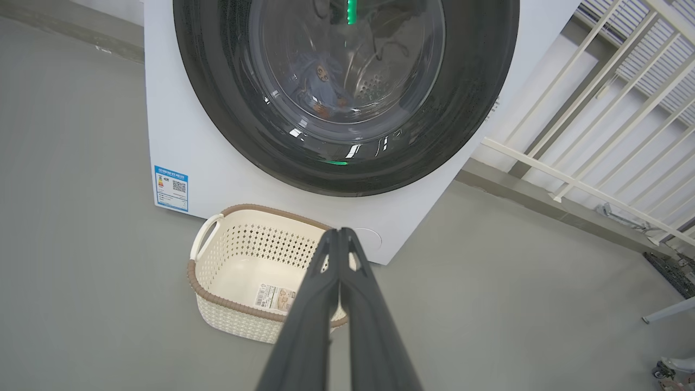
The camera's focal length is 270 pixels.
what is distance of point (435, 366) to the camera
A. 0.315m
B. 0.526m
B
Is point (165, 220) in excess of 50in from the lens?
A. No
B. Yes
A
